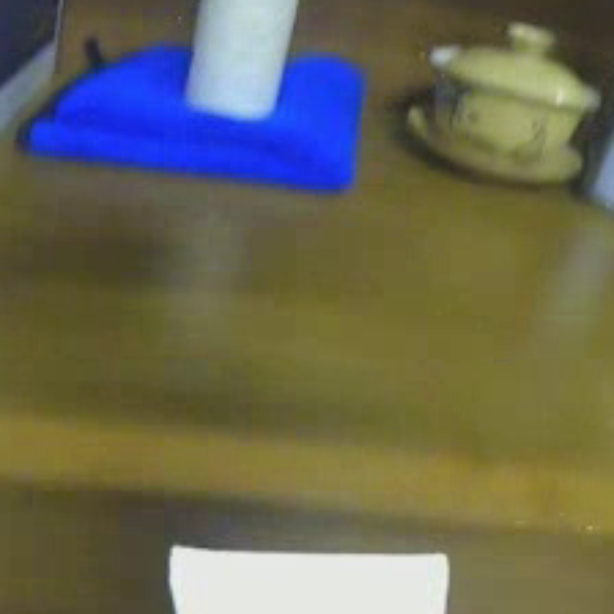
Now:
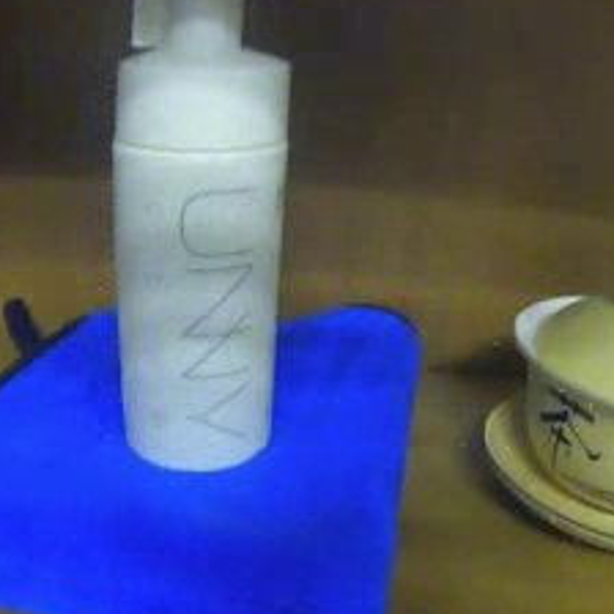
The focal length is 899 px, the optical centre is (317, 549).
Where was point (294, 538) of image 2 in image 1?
[305, 130]
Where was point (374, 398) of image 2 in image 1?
[337, 98]
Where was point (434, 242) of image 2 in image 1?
[378, 22]
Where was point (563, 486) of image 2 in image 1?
[453, 138]
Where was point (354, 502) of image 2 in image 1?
[331, 134]
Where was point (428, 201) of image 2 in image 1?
out of view
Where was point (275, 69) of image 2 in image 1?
out of view
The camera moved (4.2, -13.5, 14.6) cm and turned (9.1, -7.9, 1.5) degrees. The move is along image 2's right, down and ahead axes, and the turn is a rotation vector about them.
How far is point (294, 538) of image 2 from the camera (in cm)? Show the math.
Match in image 1: (305, 130)
Lens distortion: too large to triangulate
Estimated depth ≈ 21.7 cm
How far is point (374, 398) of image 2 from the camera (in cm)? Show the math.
Match in image 1: (337, 98)
Lens distortion: too large to triangulate
Estimated depth ≈ 26.9 cm
